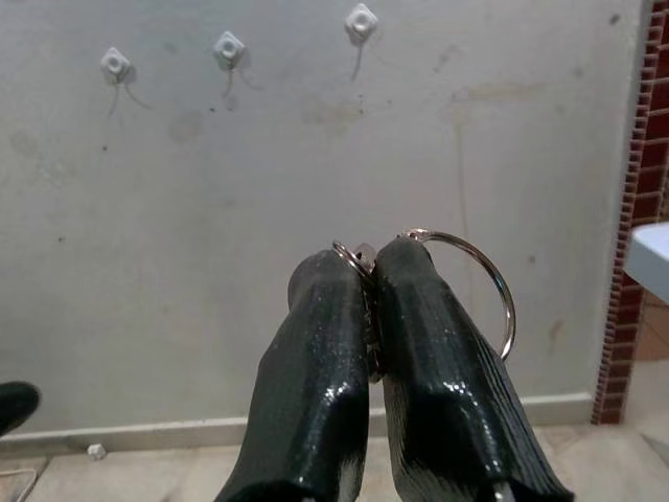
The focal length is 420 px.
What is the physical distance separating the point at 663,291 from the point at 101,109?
37.09 inches

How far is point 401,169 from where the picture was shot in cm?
84.1

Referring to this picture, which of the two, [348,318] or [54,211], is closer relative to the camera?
[348,318]

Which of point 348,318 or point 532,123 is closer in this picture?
point 348,318

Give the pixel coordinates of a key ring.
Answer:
(491, 286)

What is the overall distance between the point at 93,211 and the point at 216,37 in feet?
1.532

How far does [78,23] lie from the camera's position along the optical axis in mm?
793

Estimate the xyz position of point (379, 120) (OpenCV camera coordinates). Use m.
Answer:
(0.088, -0.243, 0.810)

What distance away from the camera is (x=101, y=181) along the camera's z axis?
35.36 inches

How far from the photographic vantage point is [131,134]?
85.5cm

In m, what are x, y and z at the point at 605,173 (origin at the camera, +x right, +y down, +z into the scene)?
(0.530, -0.145, 0.820)

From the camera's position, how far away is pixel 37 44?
0.808 meters

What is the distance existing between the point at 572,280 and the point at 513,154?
1.023ft

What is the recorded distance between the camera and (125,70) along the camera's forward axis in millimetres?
812

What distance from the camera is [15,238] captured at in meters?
0.975

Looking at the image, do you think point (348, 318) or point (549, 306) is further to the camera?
point (549, 306)

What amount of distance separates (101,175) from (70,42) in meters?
0.255

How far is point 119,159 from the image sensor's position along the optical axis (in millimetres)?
876
